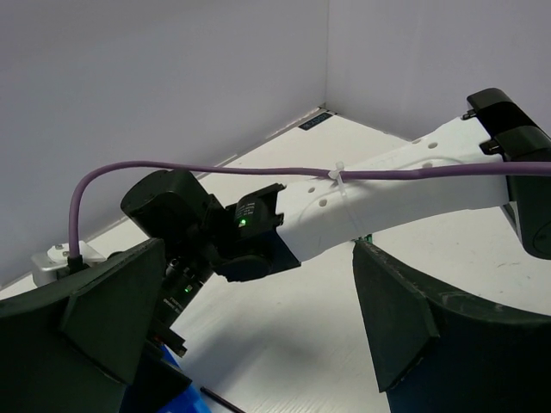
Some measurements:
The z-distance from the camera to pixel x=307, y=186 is 31.2cm.
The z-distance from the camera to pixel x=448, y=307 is 7.4cm.
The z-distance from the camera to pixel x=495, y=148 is 23.0cm.
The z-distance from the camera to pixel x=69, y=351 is 8.1cm.
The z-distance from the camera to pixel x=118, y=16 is 53.0cm.
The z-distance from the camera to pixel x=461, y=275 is 51.0cm.
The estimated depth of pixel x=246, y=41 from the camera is 71.4cm.
